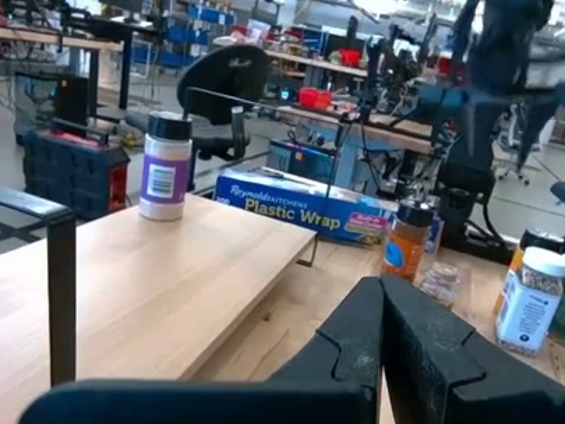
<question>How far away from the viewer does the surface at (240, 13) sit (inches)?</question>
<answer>157.9 inches.</answer>
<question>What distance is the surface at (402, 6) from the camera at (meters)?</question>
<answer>3.647 meters.</answer>
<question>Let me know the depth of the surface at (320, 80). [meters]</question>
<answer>3.582 meters.</answer>
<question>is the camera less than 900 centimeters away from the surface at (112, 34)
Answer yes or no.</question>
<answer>Yes.</answer>
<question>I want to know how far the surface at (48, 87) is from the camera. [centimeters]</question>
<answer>322.2 centimeters.</answer>
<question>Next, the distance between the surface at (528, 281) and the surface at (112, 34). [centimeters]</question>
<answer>372.3 centimeters.</answer>
